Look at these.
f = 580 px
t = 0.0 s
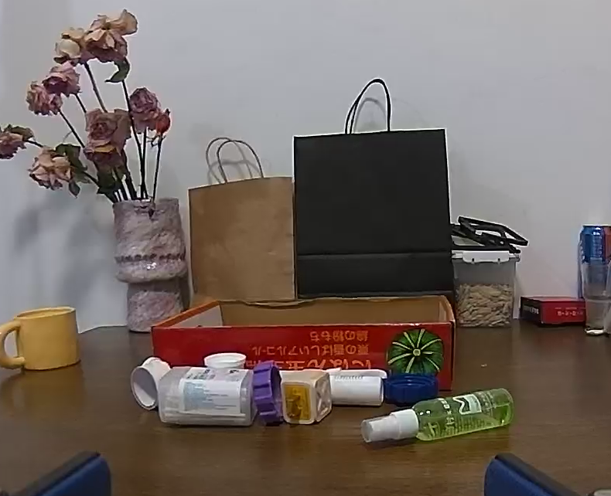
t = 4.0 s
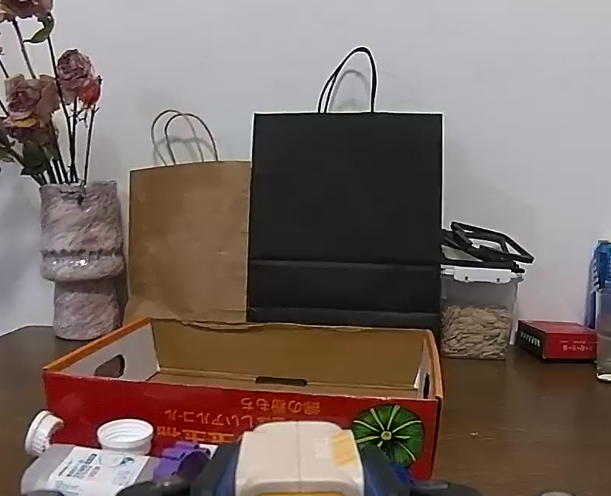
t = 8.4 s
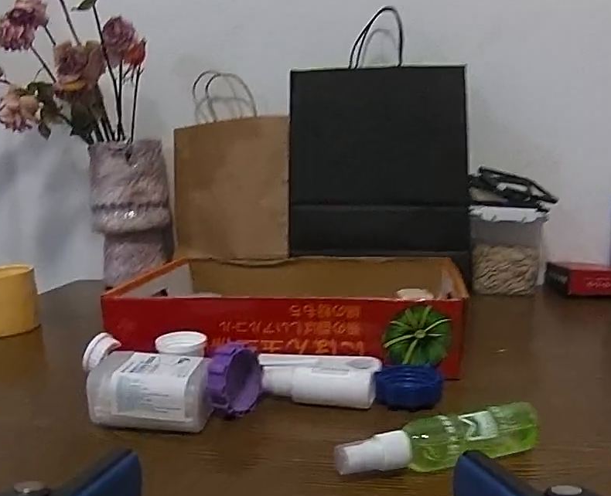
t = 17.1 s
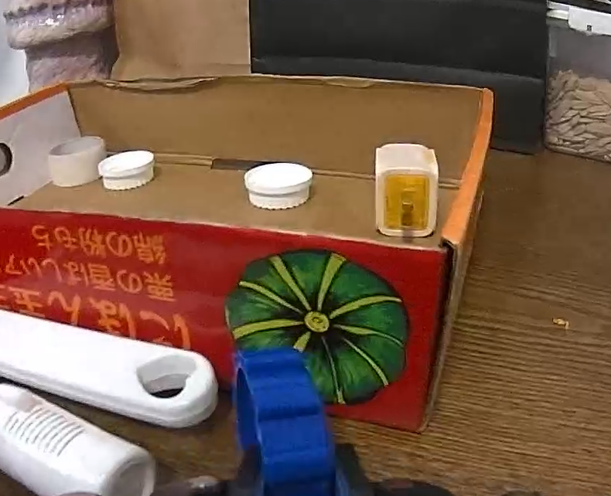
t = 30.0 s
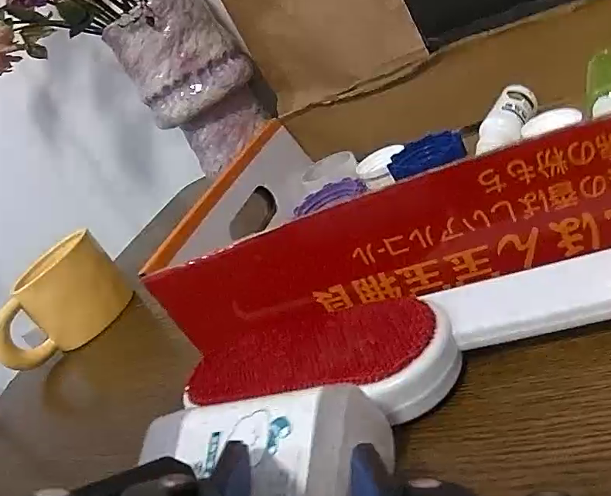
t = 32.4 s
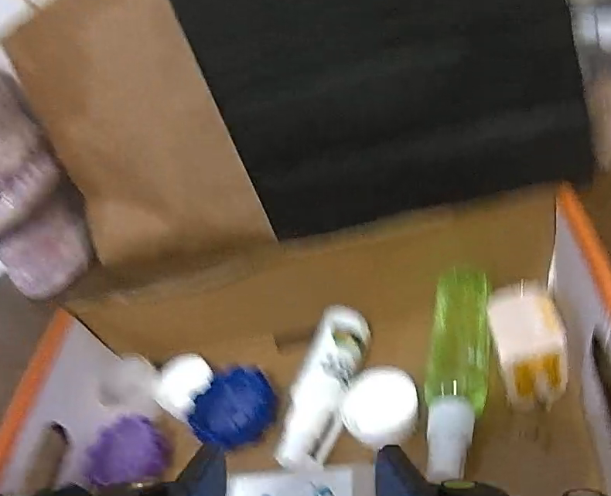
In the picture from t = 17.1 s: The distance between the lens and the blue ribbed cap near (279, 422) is 4.7 in.
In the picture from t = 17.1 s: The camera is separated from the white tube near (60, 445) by 5.8 in.
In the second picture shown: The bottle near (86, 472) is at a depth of 12.8 in.
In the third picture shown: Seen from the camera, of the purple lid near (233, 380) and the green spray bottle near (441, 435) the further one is the purple lid.
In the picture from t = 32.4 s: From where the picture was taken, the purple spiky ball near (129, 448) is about 12.6 in away.
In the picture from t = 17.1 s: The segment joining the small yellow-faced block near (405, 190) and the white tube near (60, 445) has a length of 8.4 in.
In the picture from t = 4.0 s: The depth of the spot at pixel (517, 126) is 31.8 in.
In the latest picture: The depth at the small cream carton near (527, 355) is 9.8 in.
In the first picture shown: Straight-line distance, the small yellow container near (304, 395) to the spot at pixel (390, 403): 3.7 in.
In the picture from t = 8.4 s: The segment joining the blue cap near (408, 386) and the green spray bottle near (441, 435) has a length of 3.7 in.
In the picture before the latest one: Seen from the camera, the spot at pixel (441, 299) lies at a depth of 8.9 in.
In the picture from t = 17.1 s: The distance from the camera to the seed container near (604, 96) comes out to 16.2 in.
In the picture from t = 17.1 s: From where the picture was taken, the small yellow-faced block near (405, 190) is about 11.8 in away.
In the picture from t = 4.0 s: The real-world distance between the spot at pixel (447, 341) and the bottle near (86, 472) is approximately 21.2 in.
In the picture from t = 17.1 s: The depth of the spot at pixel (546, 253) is 11.6 in.
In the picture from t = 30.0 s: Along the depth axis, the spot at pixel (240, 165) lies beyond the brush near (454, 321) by 7.5 in.
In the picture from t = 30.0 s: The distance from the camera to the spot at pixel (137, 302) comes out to 19.9 in.
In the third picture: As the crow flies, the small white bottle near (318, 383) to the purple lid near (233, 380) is 2.5 in.
